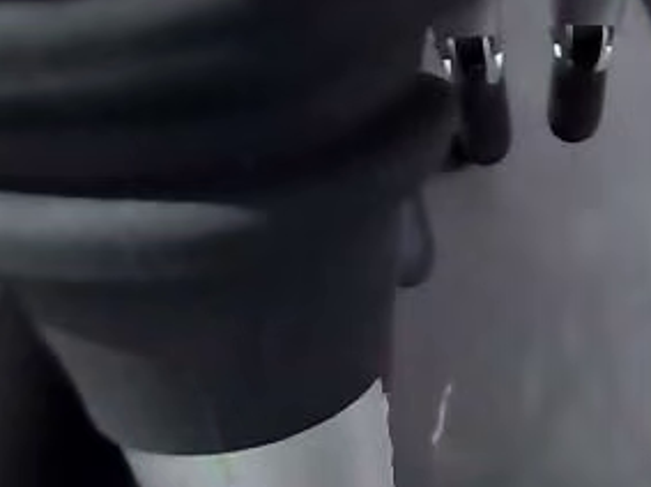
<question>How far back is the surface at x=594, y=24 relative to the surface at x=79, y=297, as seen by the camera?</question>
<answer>About 7.3 centimeters.</answer>
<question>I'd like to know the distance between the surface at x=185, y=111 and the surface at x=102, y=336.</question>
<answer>About 1.9 centimeters.</answer>
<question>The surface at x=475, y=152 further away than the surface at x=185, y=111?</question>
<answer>Yes.</answer>
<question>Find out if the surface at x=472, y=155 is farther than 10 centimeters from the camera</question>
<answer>Yes.</answer>
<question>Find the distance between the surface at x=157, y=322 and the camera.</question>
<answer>About 5.7 centimeters.</answer>
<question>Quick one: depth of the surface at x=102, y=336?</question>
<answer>About 5.8 centimeters.</answer>
